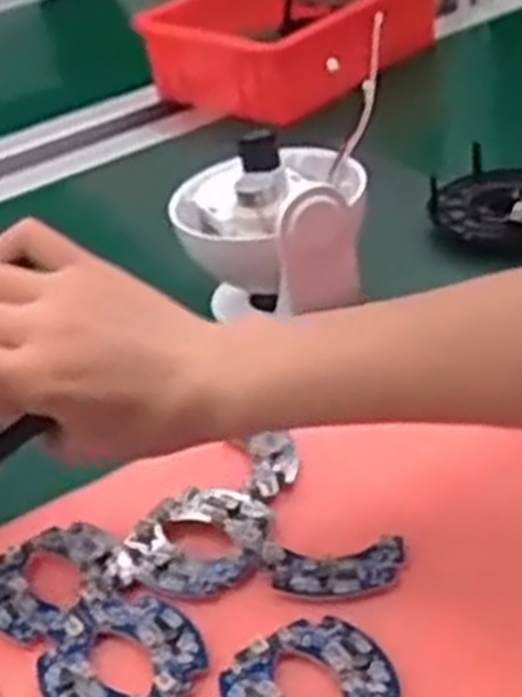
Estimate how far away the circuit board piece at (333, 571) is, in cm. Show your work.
Opposite edges: (262, 569), (405, 562)
Physical span ≈ 6.3 cm
Span in the image = √((405 - 262)² + (569 - 562)²) = 143 px
Focal length ≈ 1100 px
Depth = focal length × physical span / span in the image = 1100 × 6.3 / 143 = 48.5 cm
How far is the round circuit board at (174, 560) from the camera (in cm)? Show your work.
Opposite edges: (122, 542), (265, 542)
Physical span ≈ 6.6 cm
Span in the image = 265 - 122 = 143 px
Depth = focal length × physical span / span in the image = 1100 × 6.6 / 143 = 50.8 cm
